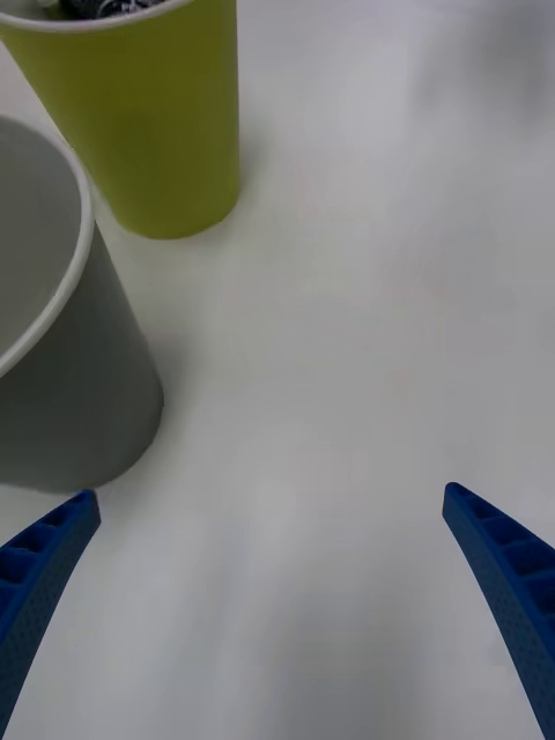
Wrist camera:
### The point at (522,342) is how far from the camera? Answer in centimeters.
42.6 cm

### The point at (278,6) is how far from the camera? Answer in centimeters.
68.1 cm

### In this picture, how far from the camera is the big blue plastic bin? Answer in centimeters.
The camera can't see the big blue plastic bin from here.

